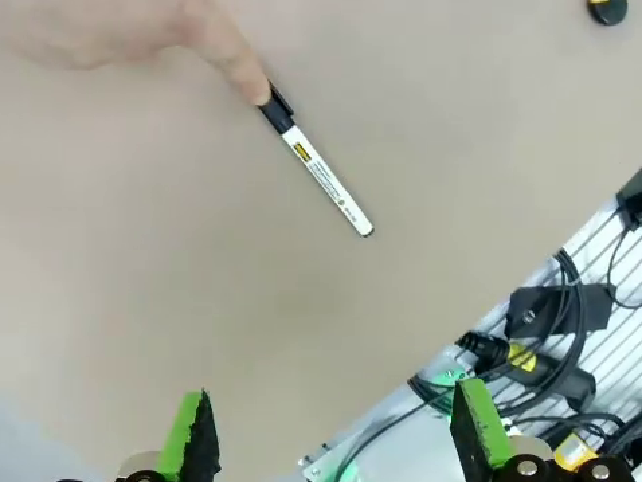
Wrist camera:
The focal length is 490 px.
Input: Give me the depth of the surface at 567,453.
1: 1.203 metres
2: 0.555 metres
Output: 2
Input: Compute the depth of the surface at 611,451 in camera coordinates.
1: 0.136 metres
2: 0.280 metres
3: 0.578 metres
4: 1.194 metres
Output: 3
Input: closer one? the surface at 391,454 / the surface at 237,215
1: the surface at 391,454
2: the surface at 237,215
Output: 2
